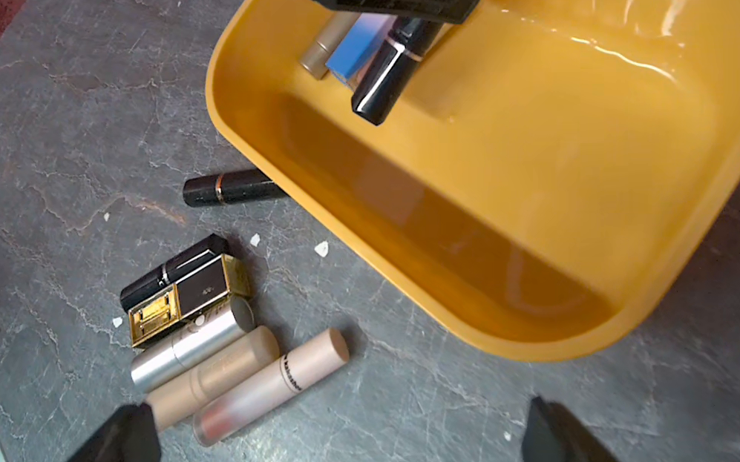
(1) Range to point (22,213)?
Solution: 0.419 metres
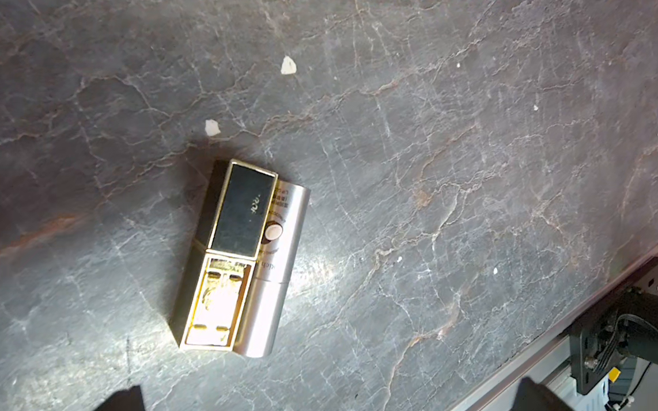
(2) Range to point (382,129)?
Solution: 0.228 metres
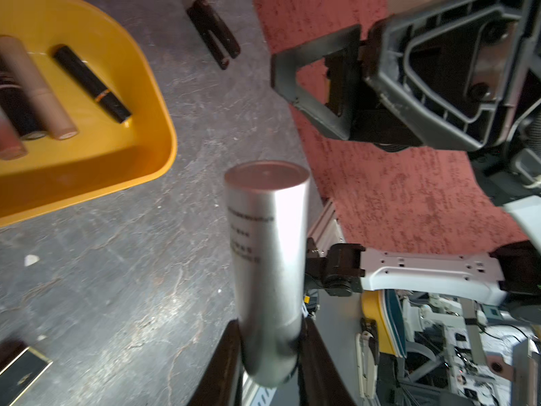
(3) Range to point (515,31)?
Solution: 0.091 metres
